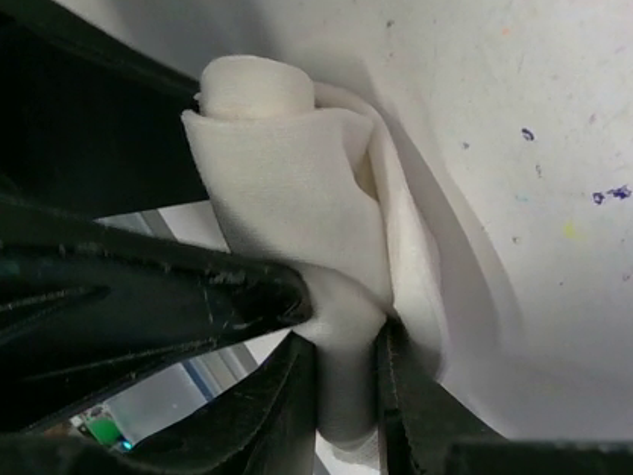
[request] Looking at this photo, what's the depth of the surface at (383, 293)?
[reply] I'd estimate 12.2 cm.
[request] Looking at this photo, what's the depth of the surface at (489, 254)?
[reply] I'd estimate 11.4 cm.
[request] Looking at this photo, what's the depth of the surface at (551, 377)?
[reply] I'd estimate 11.9 cm.
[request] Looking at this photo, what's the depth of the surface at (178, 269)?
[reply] I'd estimate 10.1 cm.
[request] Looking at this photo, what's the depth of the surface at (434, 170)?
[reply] I'd estimate 11.4 cm.
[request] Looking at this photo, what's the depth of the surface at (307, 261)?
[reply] I'd estimate 11.6 cm.
